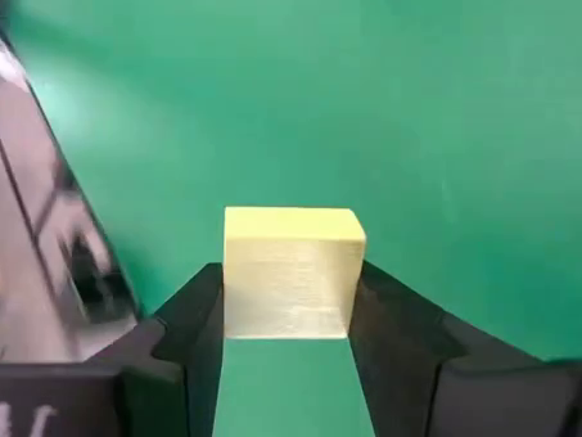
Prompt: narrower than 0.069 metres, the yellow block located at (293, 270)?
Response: yep

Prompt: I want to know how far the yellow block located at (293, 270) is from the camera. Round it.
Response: 0.09 metres

